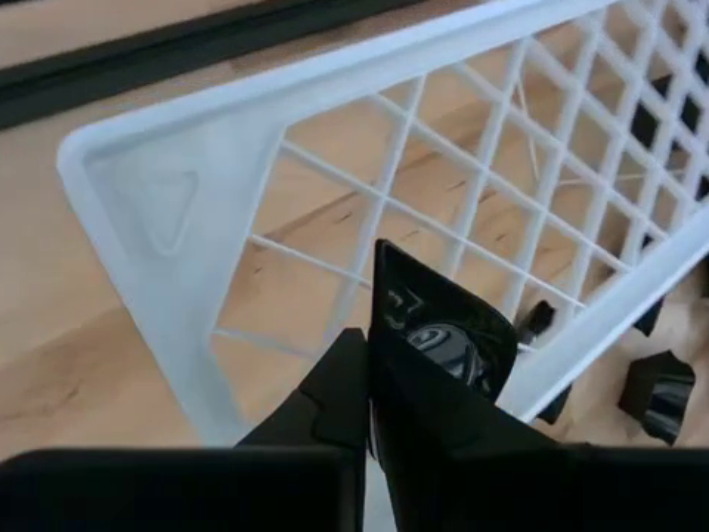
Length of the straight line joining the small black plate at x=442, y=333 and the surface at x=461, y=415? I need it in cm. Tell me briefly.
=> Roughly 5.2 cm in a straight line.
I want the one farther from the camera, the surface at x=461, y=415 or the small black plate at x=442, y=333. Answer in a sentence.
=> The small black plate at x=442, y=333, it's more distant.
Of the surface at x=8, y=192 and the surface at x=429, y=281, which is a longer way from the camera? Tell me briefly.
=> the surface at x=8, y=192
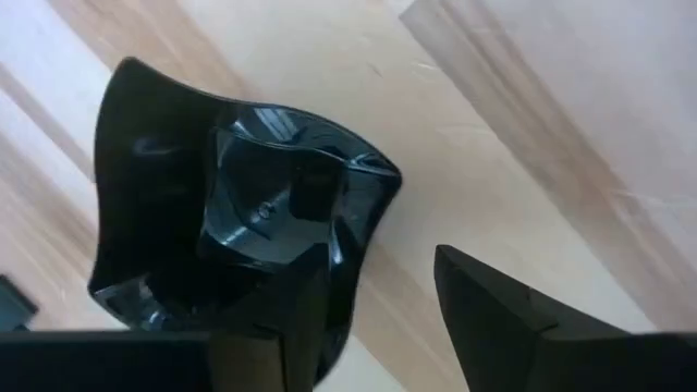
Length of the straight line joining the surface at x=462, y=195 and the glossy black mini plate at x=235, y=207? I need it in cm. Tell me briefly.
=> Roughly 7.9 cm in a straight line.
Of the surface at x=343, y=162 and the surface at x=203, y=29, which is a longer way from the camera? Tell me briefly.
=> the surface at x=203, y=29
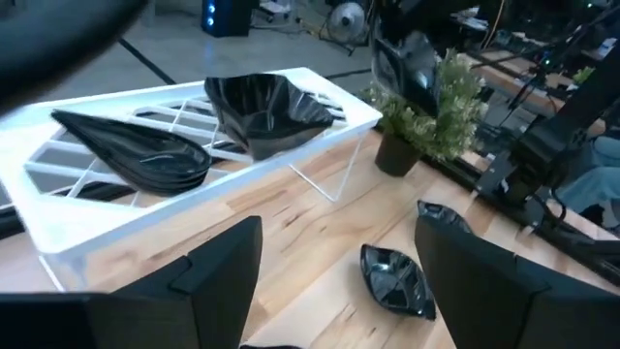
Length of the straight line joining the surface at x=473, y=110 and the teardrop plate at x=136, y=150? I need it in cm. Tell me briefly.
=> Roughly 43.6 cm in a straight line.
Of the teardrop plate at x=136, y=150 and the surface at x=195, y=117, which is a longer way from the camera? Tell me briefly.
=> the surface at x=195, y=117
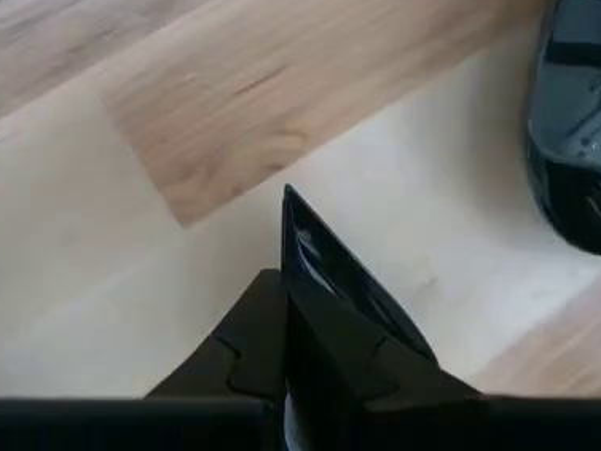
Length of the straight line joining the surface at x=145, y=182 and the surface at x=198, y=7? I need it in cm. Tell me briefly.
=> Roughly 4.3 cm in a straight line.
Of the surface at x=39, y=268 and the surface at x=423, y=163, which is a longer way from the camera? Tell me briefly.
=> the surface at x=423, y=163
